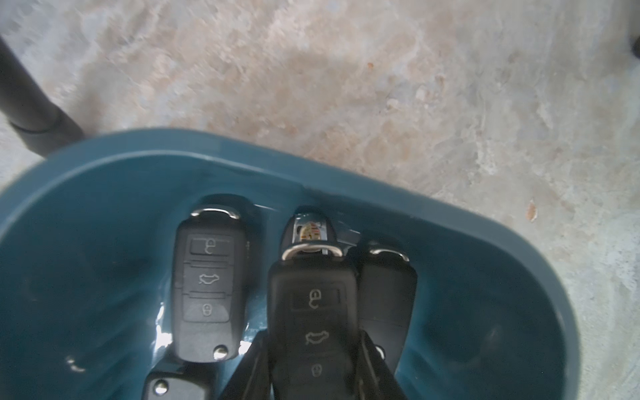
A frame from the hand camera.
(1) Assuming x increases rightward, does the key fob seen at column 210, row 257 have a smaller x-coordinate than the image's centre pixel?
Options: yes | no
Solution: yes
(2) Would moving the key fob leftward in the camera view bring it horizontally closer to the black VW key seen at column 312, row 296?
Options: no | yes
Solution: no
